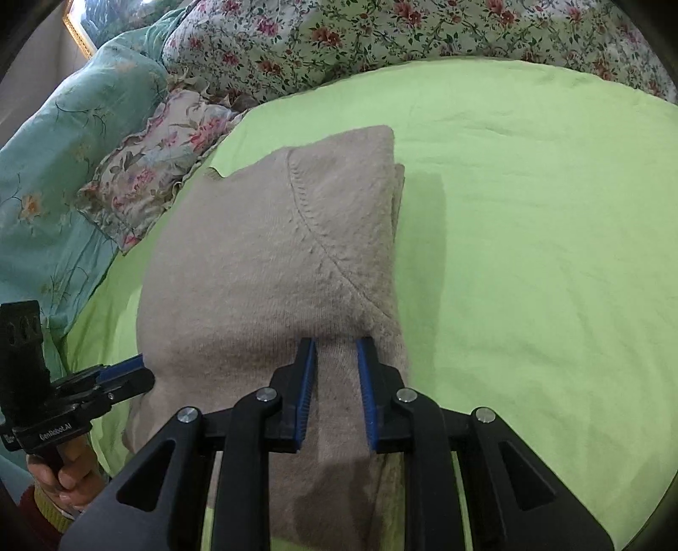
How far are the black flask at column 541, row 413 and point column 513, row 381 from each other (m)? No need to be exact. I can't answer that: there isn't a black flask in the photo.
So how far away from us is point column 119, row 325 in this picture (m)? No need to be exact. Estimated at 0.30 meters.
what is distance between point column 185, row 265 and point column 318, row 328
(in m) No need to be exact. Looks like 0.12 meters.
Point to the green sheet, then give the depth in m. column 530, row 211, 0.14 meters
